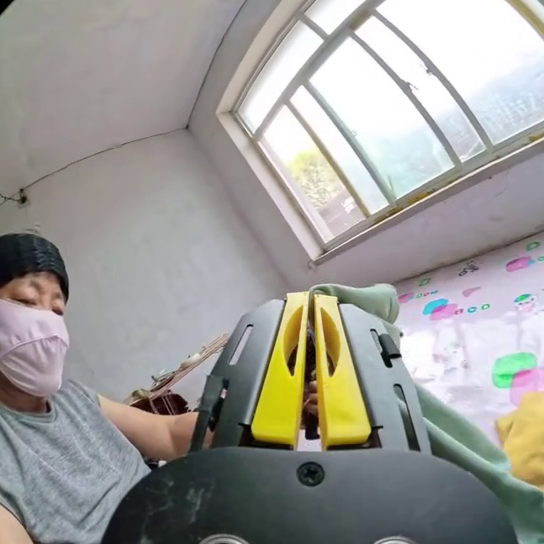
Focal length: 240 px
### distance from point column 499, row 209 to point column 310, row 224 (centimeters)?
They're about 173.7 centimeters apart.

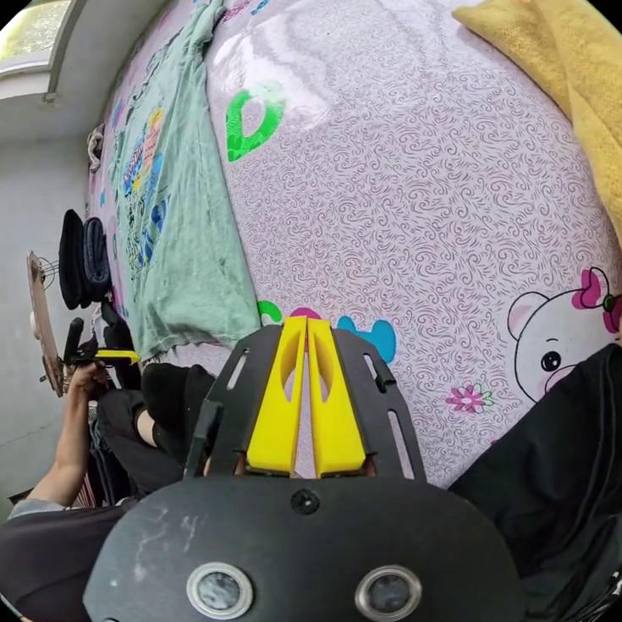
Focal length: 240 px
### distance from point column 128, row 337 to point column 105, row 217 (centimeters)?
They're about 79.9 centimeters apart.

